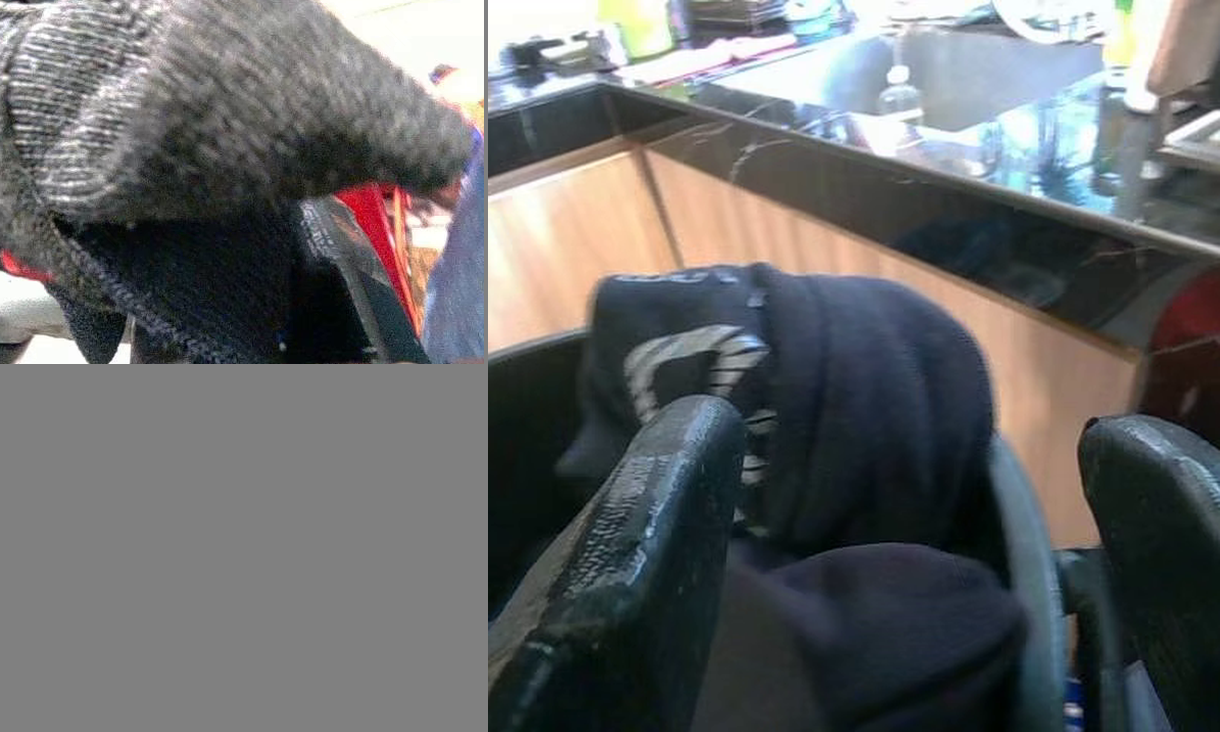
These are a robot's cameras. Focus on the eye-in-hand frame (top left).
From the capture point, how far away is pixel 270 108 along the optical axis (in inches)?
2.59

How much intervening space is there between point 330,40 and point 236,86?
17mm

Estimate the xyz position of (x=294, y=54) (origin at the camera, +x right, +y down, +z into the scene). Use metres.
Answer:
(0.008, -0.020, 0.066)

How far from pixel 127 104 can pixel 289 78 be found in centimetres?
2.6

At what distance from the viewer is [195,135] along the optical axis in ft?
0.217

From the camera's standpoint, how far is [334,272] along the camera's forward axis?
0.219 ft

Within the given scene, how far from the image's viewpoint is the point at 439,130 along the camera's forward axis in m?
0.071

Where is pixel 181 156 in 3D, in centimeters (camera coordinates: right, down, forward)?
(-1.0, -0.4, 6.6)

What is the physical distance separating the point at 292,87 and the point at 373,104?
0.044 feet

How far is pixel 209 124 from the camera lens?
0.066m

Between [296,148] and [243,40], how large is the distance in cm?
1.9

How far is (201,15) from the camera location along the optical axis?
0.062 m

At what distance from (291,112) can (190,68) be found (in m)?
0.017

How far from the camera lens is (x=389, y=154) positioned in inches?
2.78

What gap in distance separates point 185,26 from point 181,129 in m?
0.016

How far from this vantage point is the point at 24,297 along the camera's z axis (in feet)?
0.758

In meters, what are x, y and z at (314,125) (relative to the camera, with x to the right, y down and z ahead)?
(0.011, -0.009, 0.067)

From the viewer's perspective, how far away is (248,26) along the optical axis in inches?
2.51
